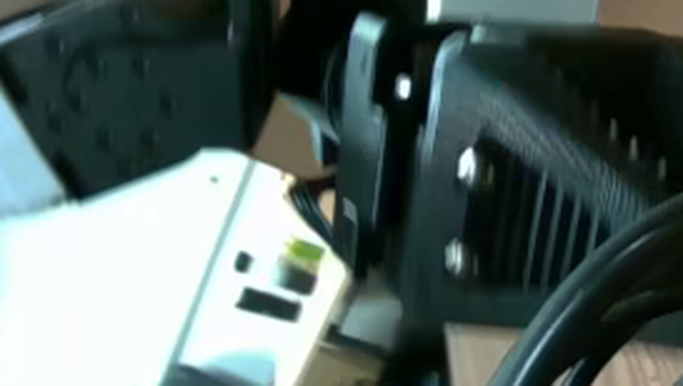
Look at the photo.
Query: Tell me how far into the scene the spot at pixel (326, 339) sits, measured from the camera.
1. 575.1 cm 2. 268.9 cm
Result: 2.
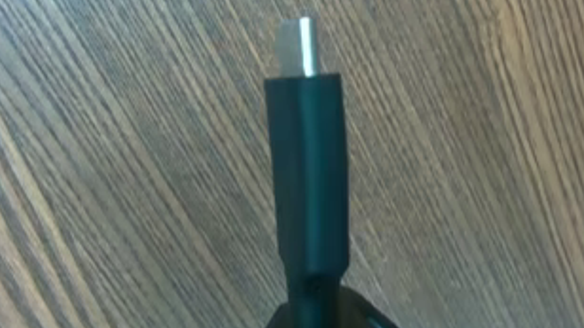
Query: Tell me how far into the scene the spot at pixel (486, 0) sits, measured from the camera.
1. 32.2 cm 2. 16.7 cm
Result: 2.
